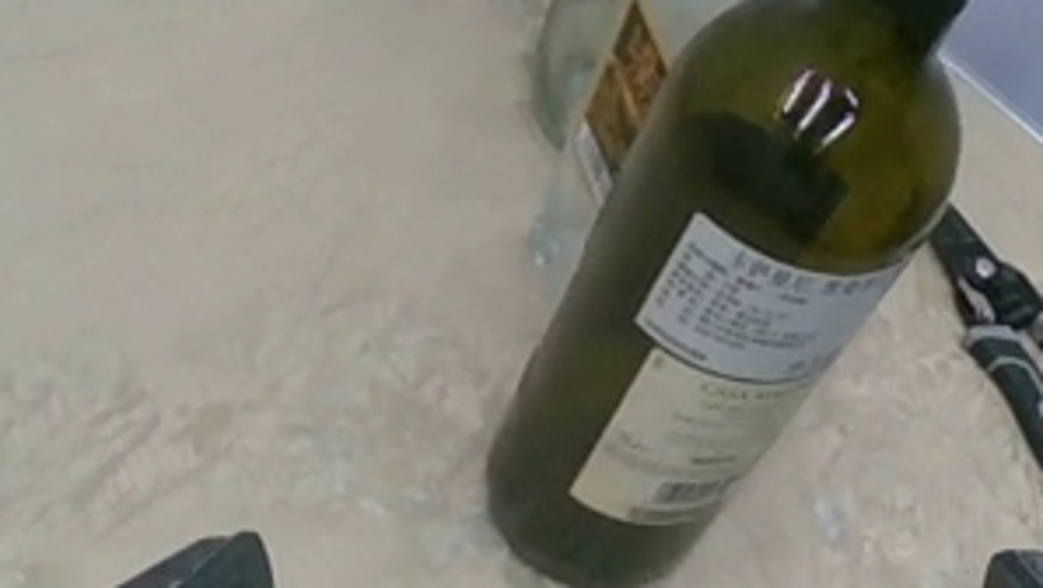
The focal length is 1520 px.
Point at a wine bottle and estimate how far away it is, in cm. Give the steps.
Position in the image: (785, 180)
Edge pixels: (675, 71), (926, 230)
Span in pixels = sqrt((926 - 675)**2 + (230 - 71)**2) = 297 px
Physical span ~ 6.9 cm
Distance = focal length * physical span / span in pixels = 1520 * 6.9 / 297 = 35.3 cm
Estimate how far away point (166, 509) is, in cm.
45.0
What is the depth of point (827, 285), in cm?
35.5
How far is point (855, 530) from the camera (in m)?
0.535
